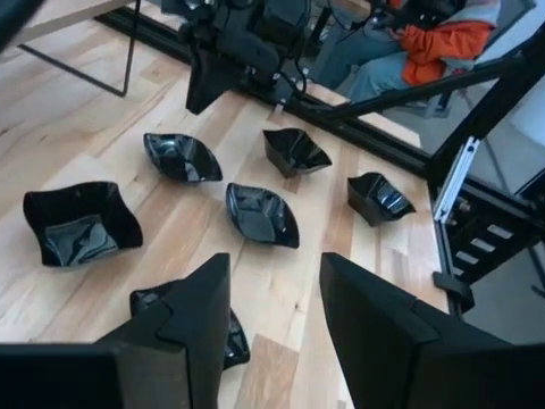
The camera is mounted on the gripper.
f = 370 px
- What would you say the width of the glossy black wavy-rimmed mini plate @ (182,158) is? In cm, please. Round it. Number only.
= 8
- Which one is more distant from the lens: the glossy black wavy-rimmed mini plate @ (182,158) or the orange sleeve @ (458,40)?
= orange sleeve
